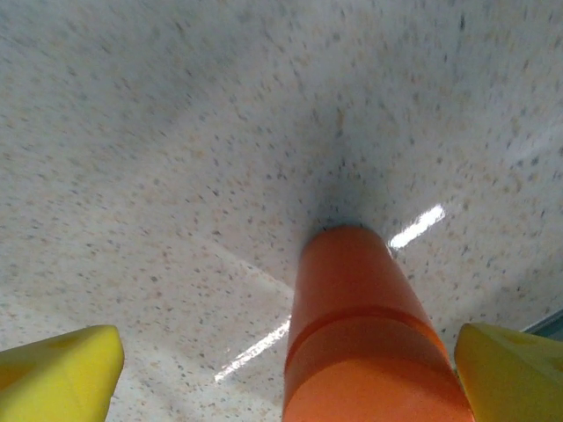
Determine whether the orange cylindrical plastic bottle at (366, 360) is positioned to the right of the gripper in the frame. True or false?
True.
